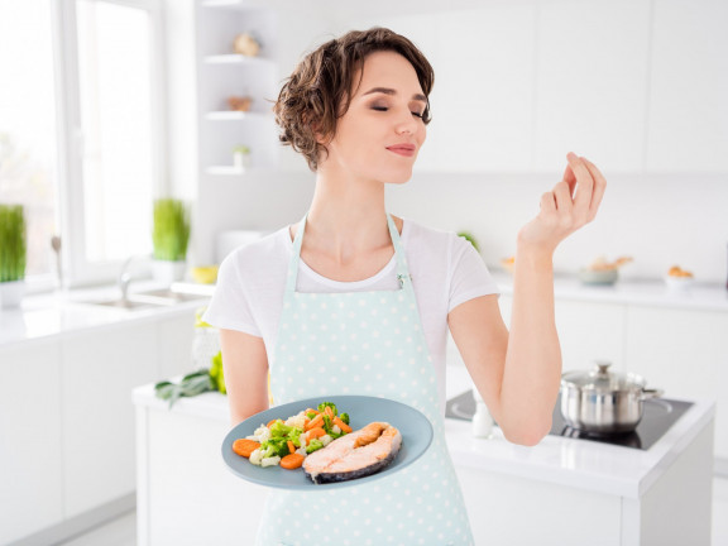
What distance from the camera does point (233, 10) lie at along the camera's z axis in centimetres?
493

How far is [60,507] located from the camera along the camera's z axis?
3253 mm

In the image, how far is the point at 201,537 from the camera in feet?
7.85

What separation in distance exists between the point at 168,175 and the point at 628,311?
8.84 feet

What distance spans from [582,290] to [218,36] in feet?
8.37

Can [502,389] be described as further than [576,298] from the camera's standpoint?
No

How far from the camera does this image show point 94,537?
3359mm

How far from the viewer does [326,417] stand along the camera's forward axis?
1152mm

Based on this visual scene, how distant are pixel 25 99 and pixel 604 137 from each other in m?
2.99

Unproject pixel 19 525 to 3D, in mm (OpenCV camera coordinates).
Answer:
(-1301, 952, 3083)

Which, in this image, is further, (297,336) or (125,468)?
(125,468)

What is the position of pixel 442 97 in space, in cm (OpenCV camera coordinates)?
(47, -105, 492)

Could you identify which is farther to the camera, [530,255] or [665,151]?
[665,151]

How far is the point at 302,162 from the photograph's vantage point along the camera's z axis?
206 inches

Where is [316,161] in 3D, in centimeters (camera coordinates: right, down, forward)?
(-7, -17, 127)

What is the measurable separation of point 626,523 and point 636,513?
37 millimetres

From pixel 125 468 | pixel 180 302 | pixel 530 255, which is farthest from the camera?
pixel 180 302

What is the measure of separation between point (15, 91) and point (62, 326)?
53.2 inches

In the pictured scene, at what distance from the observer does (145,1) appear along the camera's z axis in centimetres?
457

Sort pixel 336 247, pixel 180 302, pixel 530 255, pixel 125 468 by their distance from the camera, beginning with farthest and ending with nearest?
pixel 180 302, pixel 125 468, pixel 336 247, pixel 530 255

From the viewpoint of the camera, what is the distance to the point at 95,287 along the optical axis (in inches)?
173

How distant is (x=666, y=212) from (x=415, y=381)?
389 cm

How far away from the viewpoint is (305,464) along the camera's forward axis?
108 cm
